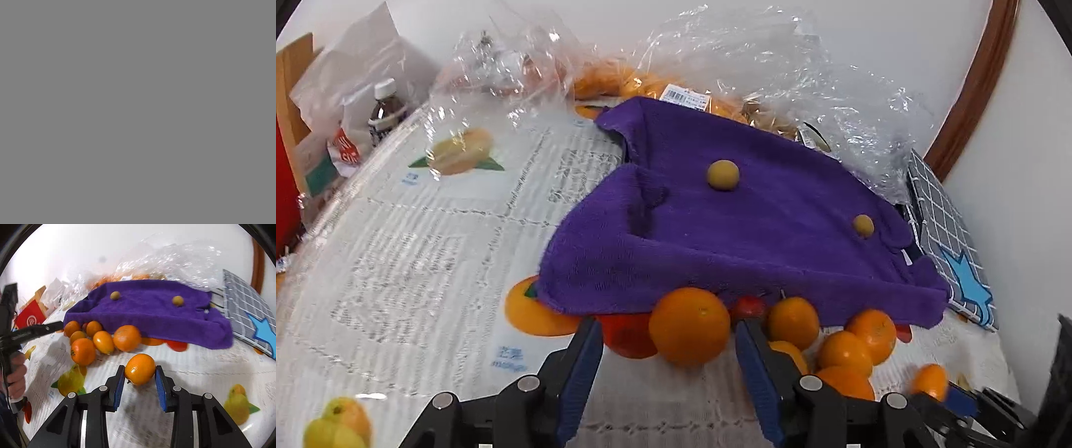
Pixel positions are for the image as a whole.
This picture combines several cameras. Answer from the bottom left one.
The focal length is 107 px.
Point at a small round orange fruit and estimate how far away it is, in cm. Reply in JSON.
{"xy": [139, 369], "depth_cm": 10.3}
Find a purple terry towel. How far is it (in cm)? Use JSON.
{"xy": [155, 310], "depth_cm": 22.2}
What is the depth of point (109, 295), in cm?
32.1
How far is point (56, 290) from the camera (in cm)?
43.2
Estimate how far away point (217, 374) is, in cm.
11.5
